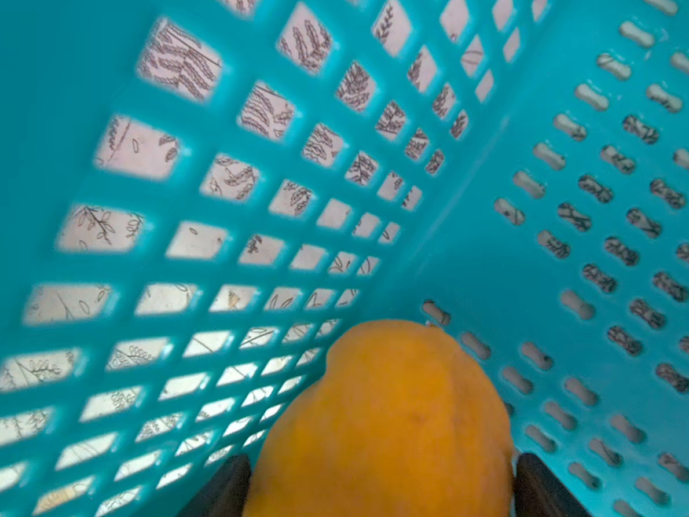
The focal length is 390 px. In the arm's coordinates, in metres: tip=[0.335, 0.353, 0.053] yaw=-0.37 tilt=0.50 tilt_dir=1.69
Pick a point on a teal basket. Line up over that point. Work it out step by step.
Teal basket: at (583, 142)
Spot straight below the gripper: (378, 479)
Gap right in the picture ≈ 0.051 m
Gap up in the picture ≈ 0.081 m
Picture right, in the arm's axes = (cos(yaw), sin(yaw)) = (cos(-0.37), sin(-0.37)) = (0.932, -0.362)
Picture up, in the arm's axes = (-sin(yaw), cos(yaw)) = (0.362, 0.932)
Move = gap right × picture right + gap up × picture up = 0.051 × (0.932, -0.362) + 0.081 × (0.362, 0.932) = (0.077, 0.057) m
Goal = tip + move = (0.335, 0.353) + (0.077, 0.057) = (0.412, 0.410) m
Distance to move = √(0.077² + 0.057²) = 0.096 m
Lined up already (within 0.02 m)? 0.096 ≥ 0.02, so no
